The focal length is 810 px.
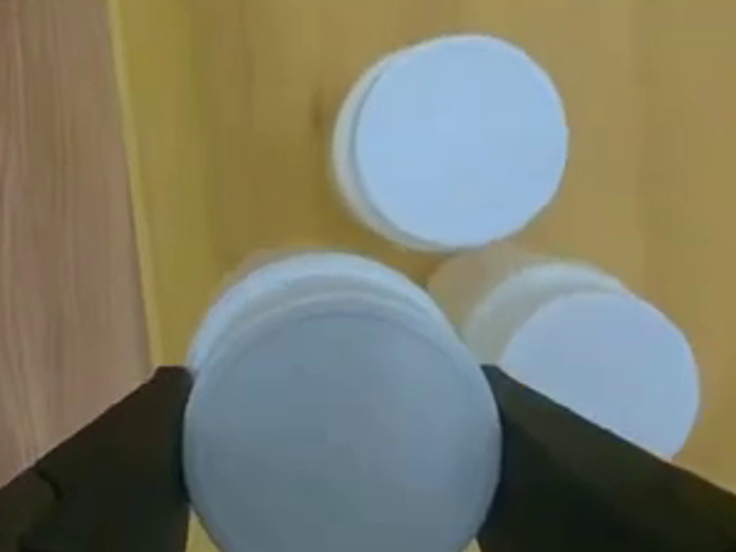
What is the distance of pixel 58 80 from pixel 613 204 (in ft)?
0.479

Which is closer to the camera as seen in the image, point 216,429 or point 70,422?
point 216,429

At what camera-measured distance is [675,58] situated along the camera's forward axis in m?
0.213

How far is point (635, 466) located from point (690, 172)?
15.5 cm

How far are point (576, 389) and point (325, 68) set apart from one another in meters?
0.104

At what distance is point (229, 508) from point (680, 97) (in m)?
0.173

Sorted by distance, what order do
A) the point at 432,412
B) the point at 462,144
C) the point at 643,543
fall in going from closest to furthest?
the point at 643,543
the point at 432,412
the point at 462,144

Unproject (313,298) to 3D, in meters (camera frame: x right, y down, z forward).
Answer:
(-0.006, 0.002, 0.089)

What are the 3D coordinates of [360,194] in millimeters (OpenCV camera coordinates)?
(-2, -15, 145)

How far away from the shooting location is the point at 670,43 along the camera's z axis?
21.3 cm

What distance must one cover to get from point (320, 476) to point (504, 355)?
0.064 m

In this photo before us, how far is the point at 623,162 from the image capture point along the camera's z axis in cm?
21.5

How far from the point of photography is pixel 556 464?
0.081m

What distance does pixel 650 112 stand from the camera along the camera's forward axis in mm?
214

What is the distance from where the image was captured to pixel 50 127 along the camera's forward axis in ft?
0.649

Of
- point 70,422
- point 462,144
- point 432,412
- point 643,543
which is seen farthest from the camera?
point 70,422

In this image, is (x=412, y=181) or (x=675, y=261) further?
(x=675, y=261)

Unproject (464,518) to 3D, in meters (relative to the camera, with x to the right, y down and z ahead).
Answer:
(0.010, 0.027, 0.091)

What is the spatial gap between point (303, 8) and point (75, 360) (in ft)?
0.358

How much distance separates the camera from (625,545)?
70mm

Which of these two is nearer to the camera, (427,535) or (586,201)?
(427,535)

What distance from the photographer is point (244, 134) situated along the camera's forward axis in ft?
0.665

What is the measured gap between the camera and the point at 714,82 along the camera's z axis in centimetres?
21.5
